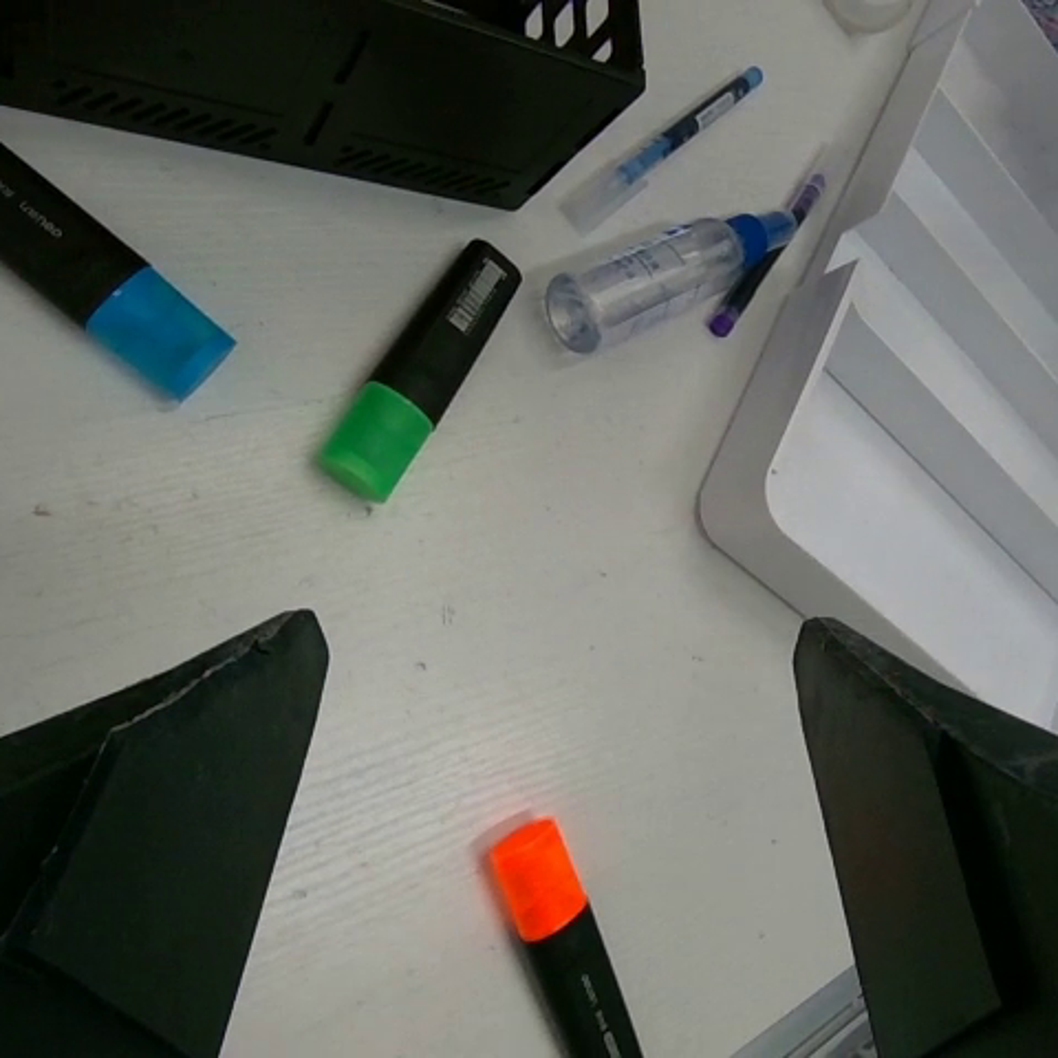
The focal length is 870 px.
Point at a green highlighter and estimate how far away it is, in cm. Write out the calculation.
Location: (380, 435)
Endpoints: (392, 348), (456, 391)
Apparent size = √((456 - 392)² + (391 - 348)²) = 77 px
Physical size ≈ 2.6 cm
Distance from the camera = focal length × physical size / apparent size = 870 × 2.6 / 77 = 29.4 cm
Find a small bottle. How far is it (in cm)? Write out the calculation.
Location: (671, 274)
Endpoints: (658, 236), (687, 308)
Apparent size = √((687 - 658)² + (308 - 236)²) = 78 px
Physical size ≈ 3.1 cm
Distance from the camera = focal length × physical size / apparent size = 870 × 3.1 / 78 = 34.6 cm
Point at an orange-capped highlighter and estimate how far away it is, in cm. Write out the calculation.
Location: (532, 869)
Endpoints: (531, 961), (598, 934)
Apparent size = √((598 - 531)² + (961 - 934)²) = 72 px
Physical size ≈ 2.5 cm
Distance from the camera = focal length × physical size / apparent size = 870 × 2.5 / 72 = 30.2 cm
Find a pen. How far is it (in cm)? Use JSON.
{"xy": [620, 181], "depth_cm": 35.9}
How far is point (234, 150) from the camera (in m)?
0.280
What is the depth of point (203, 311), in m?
0.272
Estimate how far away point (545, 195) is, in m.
0.345
